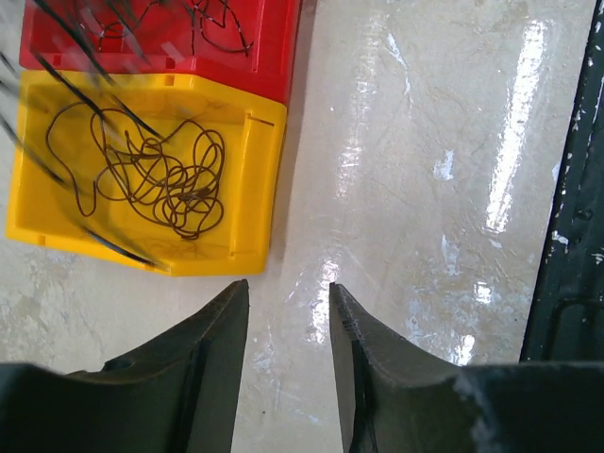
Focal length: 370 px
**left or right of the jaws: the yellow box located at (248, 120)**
left

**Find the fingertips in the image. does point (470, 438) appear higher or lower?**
lower

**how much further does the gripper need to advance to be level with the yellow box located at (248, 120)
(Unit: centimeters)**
about 13.5 centimeters

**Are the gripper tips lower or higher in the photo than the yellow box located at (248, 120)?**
lower

